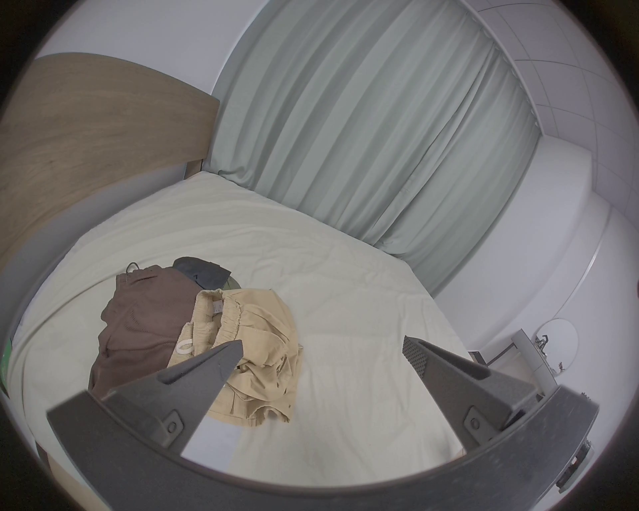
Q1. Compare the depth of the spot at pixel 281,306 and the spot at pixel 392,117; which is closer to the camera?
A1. spot at pixel 281,306

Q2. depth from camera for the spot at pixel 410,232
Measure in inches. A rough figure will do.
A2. 57

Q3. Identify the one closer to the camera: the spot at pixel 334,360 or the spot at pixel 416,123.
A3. spot at pixel 334,360

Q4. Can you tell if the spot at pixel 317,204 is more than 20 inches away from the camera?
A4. yes

